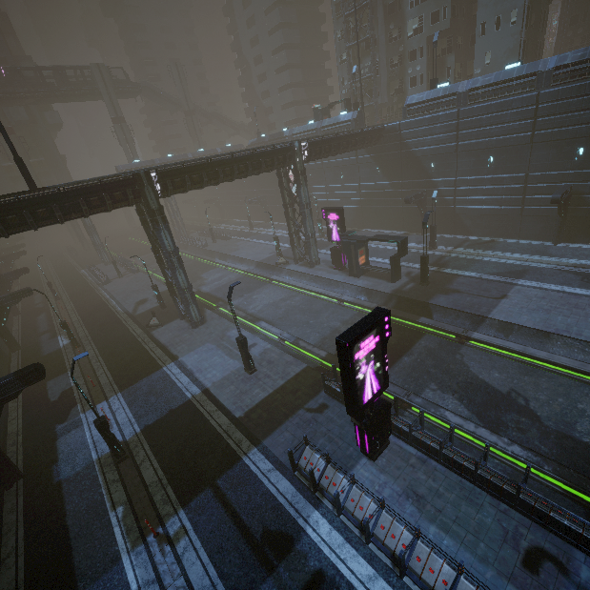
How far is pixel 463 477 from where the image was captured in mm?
10837

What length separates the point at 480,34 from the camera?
117ft

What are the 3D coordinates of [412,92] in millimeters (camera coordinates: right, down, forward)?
(16642, -28677, 43525)

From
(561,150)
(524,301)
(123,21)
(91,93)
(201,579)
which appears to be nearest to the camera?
(201,579)

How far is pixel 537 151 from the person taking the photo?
25429 millimetres

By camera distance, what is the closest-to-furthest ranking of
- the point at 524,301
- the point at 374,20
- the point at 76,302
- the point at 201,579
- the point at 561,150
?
the point at 201,579
the point at 524,301
the point at 561,150
the point at 76,302
the point at 374,20

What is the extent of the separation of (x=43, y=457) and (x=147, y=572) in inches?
375

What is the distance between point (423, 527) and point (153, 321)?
24.0 meters

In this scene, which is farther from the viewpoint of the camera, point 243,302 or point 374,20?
point 374,20

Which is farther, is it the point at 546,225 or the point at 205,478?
the point at 546,225

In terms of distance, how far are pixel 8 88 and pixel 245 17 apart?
42.9m

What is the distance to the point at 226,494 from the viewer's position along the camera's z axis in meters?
12.0

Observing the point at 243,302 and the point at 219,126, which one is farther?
the point at 219,126

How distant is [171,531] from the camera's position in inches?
438

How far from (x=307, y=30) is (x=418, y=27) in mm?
29378

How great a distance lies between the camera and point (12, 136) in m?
47.2

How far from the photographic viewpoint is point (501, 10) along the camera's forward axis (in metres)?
33.5

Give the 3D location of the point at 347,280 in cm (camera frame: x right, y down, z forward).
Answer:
(477, -129, 2775)

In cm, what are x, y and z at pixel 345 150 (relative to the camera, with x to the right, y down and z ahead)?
(518, -1485, 3140)

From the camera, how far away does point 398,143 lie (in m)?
33.5

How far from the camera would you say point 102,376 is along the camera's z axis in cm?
2104

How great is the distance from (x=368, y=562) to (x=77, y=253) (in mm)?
72828

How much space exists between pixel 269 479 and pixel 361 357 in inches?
259
